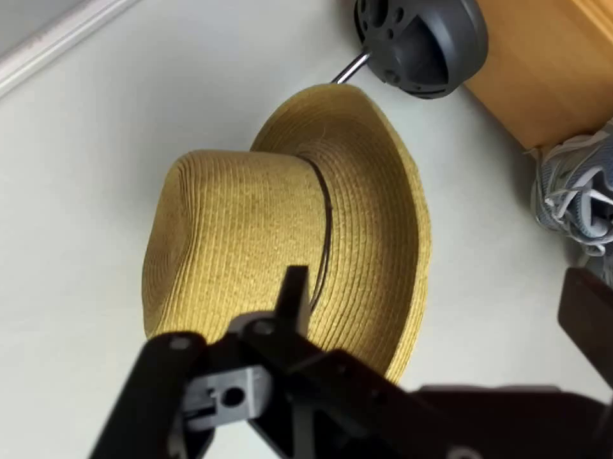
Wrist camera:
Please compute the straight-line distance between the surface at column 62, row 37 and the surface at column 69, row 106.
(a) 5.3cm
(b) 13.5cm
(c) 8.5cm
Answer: c
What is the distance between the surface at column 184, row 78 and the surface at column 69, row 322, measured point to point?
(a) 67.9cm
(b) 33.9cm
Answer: b
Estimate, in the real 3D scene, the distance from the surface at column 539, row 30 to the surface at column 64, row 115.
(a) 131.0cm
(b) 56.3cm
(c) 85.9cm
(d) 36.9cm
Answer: b
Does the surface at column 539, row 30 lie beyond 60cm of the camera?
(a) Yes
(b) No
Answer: b
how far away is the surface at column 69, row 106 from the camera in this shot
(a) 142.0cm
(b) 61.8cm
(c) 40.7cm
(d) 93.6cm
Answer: b
